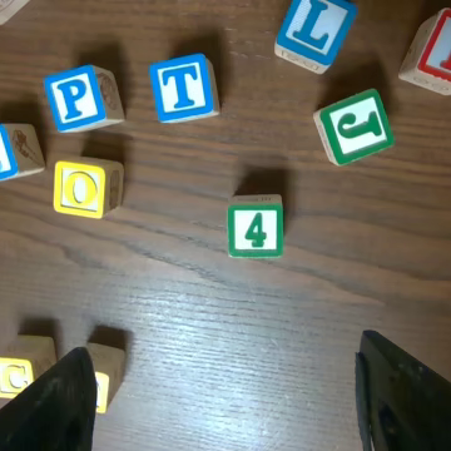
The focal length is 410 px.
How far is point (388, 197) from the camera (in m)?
0.24
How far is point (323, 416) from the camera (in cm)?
27.4
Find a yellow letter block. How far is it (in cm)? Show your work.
Position in the image: (88, 177)
Edges: (54, 186), (121, 190)
Size in pixels = sqrt((121 - 54)**2 + (190 - 186)**2) = 67 px
Actual size ~ 3.9 cm
Distance from the camera = focal length * actual size / size in pixels = 410 * 3.9 / 67 = 23.9 cm
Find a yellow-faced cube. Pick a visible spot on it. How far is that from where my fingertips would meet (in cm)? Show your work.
Where the fingertips would meet: pixel (213, 372), depth ~ 9.5 cm
Yellow-faced cube: pixel (108, 356), depth ~ 27.4 cm
Ahead = object depth - fingertip depth = 27.4 - 9.5 = 17.9 cm
Right of the fingertips ~ -7.1 cm
Down from the fingertips ~ 5.5 cm
Straight-line distance = sqrt(ahead**2 + right**2 + down**2) = sqrt(17.9**2 + (-7.1)**2 + 5.5**2) = 20.0 cm
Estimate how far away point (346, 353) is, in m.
0.26
